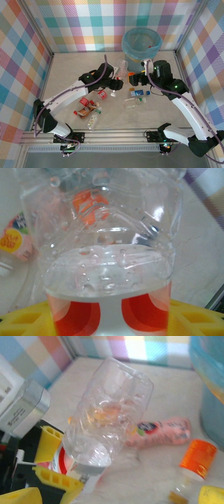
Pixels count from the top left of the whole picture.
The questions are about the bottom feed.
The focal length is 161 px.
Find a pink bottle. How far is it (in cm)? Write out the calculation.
Location: (164, 432)
Endpoints: (156, 421), (158, 444)
Size in the image = sqrt((158 - 156)^2 + (444 - 421)^2) = 23 px
True size ≈ 6.1 cm
Distance from the camera = focal length * true size / size in the image = 161 * 6.1 / 23 = 42.7 cm
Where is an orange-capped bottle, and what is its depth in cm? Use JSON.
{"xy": [197, 460], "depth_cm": 34.0}
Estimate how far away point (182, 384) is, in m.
0.54
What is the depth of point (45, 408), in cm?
13.6
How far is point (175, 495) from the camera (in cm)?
33.7
